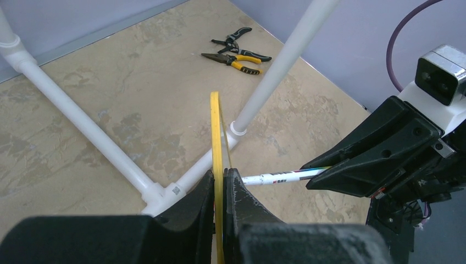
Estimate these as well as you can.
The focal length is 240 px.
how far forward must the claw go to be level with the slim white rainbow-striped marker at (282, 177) approx. 3.7 cm
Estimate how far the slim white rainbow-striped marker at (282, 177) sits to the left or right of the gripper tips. 5.1 cm right
